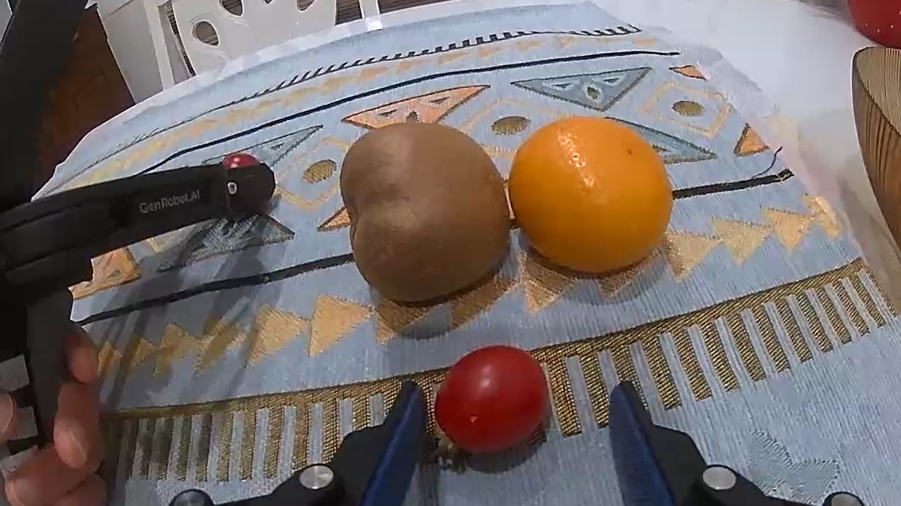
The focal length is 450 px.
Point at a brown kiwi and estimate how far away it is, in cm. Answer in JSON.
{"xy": [425, 212], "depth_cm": 12.8}
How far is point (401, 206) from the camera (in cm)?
12.7
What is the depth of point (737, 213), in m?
0.172
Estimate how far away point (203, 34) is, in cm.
48.7
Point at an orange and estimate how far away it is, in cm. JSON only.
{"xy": [589, 194], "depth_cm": 13.4}
